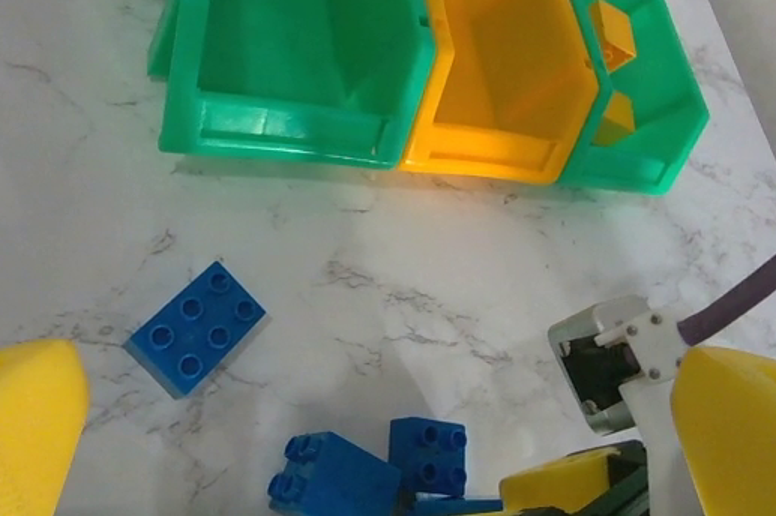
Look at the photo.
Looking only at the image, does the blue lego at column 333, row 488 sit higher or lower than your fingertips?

Lower

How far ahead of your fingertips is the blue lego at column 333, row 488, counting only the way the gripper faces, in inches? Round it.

3 inches

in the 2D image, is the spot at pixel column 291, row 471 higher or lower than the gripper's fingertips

Lower

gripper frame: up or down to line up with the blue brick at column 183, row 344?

Down

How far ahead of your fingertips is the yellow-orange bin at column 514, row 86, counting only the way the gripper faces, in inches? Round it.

12 inches

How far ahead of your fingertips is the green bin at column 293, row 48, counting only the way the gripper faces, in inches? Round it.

11 inches

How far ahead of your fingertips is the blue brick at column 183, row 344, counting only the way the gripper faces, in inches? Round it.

4 inches

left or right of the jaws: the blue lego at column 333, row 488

Left

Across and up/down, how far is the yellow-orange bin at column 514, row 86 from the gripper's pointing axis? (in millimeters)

Right: 88 millimeters, down: 60 millimeters

